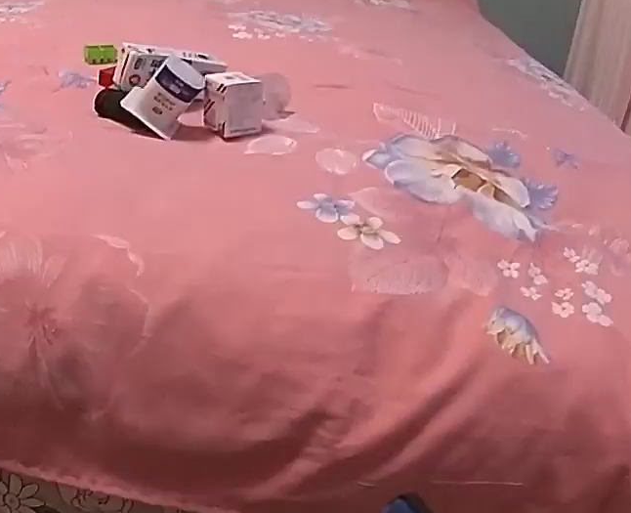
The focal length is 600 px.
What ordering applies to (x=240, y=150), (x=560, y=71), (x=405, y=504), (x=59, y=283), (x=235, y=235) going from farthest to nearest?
1. (x=560, y=71)
2. (x=240, y=150)
3. (x=235, y=235)
4. (x=59, y=283)
5. (x=405, y=504)

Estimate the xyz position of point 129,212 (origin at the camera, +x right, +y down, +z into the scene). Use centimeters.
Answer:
(-13.6, -3.4, 42.9)

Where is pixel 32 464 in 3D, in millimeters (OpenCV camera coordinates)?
(-202, 152, 384)

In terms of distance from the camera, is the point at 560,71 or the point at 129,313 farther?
the point at 560,71

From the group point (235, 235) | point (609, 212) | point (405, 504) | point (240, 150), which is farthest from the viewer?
point (609, 212)

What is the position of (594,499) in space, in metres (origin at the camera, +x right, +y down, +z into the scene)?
(0.227, 0.169, 0.401)

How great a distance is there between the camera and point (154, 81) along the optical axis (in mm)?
554

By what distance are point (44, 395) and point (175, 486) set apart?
0.112 meters

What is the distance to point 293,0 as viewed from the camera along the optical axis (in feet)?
4.638

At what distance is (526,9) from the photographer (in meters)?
2.232

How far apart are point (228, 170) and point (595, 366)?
1.112 feet

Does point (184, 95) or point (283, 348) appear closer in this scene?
point (283, 348)

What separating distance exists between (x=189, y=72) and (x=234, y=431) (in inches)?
14.16

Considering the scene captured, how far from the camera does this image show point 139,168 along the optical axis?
49.4 centimetres

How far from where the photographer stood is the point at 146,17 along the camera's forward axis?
1.050 m

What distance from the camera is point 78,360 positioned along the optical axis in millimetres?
362

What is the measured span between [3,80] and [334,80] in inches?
17.16

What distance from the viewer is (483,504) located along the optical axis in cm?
39.6

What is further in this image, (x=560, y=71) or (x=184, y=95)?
(x=560, y=71)

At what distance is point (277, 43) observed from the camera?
96.7 centimetres

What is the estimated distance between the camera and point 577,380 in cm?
39.9

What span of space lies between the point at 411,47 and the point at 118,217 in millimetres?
892

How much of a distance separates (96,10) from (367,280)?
3.142 feet
